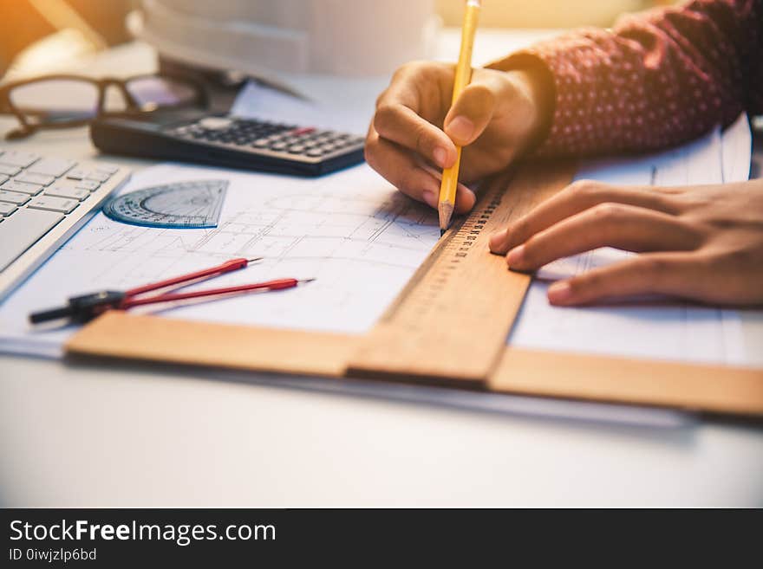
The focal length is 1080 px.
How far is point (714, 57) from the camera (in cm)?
58.8
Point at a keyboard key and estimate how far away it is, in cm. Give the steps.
Pixel: (54, 203)
Edge pixels: (29, 203), (77, 205)
Apparent size = √((77 − 29)² + (205 − 203)²) = 48 px
Real size ≈ 2.1 cm
Depth = focal length × real size ÷ apparent size = 1080 × 2.1 ÷ 48 = 47.2 cm
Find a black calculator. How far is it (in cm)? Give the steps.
Pixel: (228, 142)
Edge pixels: (90, 129), (361, 152)
Apparent size = √((361 − 90)² + (152 − 129)²) = 272 px
Real size ≈ 14.2 cm
Depth = focal length × real size ÷ apparent size = 1080 × 14.2 ÷ 272 = 56.4 cm
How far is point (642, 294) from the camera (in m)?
0.409
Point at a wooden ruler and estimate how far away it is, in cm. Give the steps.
Pixel: (459, 294)
Edge pixels: (402, 379), (560, 163)
Apparent size = √((560 − 402)² + (379 − 163)²) = 268 px
Real size ≈ 9.8 cm
Depth = focal length × real size ÷ apparent size = 1080 × 9.8 ÷ 268 = 39.5 cm
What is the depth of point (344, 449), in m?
0.350
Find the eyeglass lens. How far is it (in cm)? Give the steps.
Pixel: (55, 100)
Edge pixels: (10, 100), (97, 100)
Apparent size = 97 − 10 = 87 px
Real size ≈ 5.5 cm
Depth = focal length × real size ÷ apparent size = 1080 × 5.5 ÷ 87 = 68.3 cm
